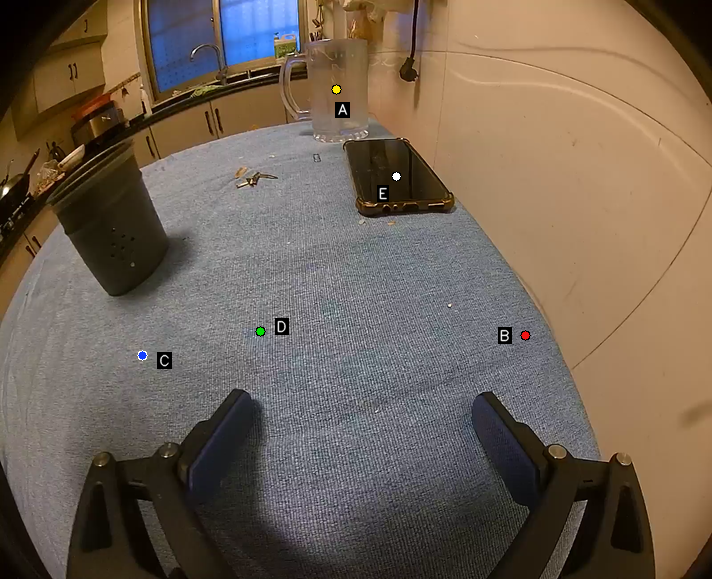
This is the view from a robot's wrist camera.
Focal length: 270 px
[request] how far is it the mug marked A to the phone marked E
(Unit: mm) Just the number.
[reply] 169
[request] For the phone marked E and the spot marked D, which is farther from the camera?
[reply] phone marked E
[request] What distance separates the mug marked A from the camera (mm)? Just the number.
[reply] 252
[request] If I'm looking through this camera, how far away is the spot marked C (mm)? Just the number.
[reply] 123
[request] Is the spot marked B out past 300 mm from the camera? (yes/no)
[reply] no
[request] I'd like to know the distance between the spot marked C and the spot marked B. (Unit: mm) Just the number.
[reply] 221
